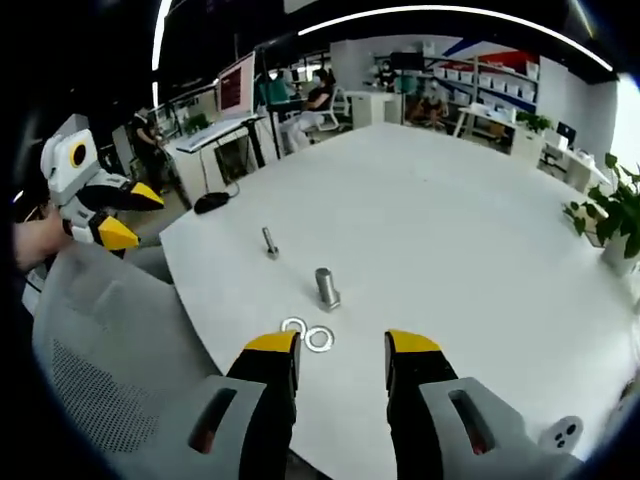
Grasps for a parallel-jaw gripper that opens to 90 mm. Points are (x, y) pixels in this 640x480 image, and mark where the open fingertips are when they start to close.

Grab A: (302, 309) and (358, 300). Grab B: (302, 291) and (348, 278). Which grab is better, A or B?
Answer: B

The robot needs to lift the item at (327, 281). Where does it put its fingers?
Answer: [[309, 284], [343, 292]]

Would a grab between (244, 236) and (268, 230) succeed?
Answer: No

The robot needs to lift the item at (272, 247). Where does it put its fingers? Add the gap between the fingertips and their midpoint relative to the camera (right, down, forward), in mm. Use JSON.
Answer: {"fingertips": [[257, 246], [283, 240]], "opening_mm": 45, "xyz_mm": [-105, 7, 330]}

